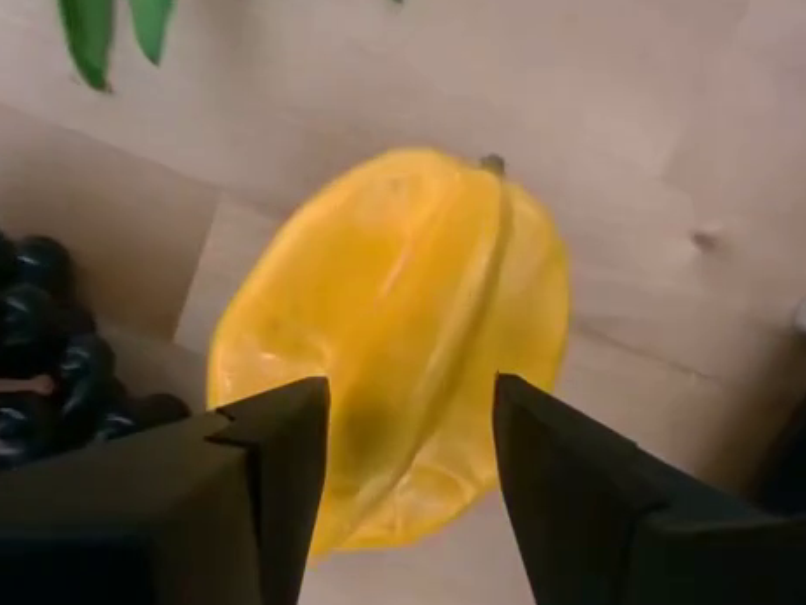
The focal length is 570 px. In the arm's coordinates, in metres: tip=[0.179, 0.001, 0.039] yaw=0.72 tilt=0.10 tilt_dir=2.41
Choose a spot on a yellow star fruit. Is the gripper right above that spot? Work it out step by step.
Yellow star fruit: at (395, 321)
Spot straight below the gripper: (412, 397)
Gap right in the picture: about -0.004 m
Gap up in the picture: about 0.014 m
Picture right, in the arm's axes = (cos(yaw), sin(yaw)) = (cos(0.72), sin(0.72)) = (0.752, 0.659)
Picture up, in the arm's axes = (-sin(yaw), cos(yaw)) = (-0.659, 0.752)
Move = gap right * picture right + gap up * picture up = -0.004 * (0.752, 0.659) + 0.014 * (-0.659, 0.752) = (-0.012, 0.008) m
Target = tip + move = (0.179, 0.001) + (-0.012, 0.008) = (0.167, 0.009) m
Distance to move = sqrt((-0.012)^2 + 0.008^2) = 0.014 m
Lined up (within 0.02 m)? 0.014 < 0.02, so yes
